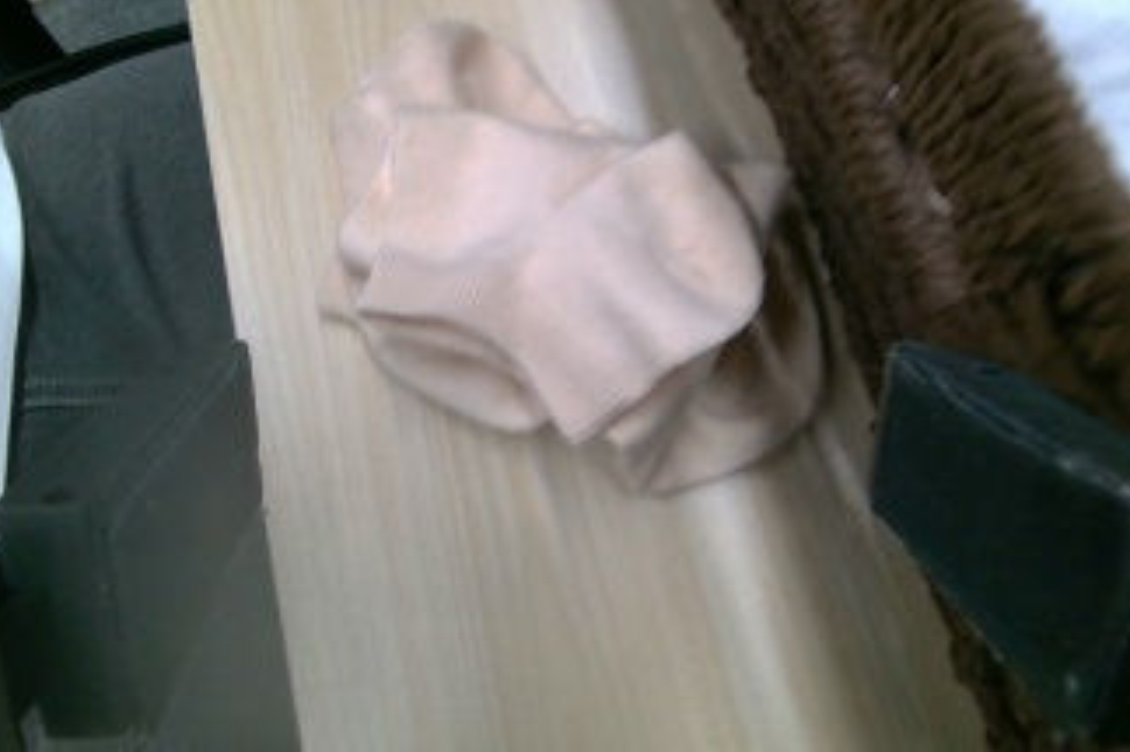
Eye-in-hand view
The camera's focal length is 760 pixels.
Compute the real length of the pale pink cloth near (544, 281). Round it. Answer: 15 cm
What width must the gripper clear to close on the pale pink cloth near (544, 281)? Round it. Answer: 8 cm
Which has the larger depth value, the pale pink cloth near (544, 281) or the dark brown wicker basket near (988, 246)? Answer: The pale pink cloth
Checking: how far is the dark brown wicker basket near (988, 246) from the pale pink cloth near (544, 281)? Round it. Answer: 9 cm
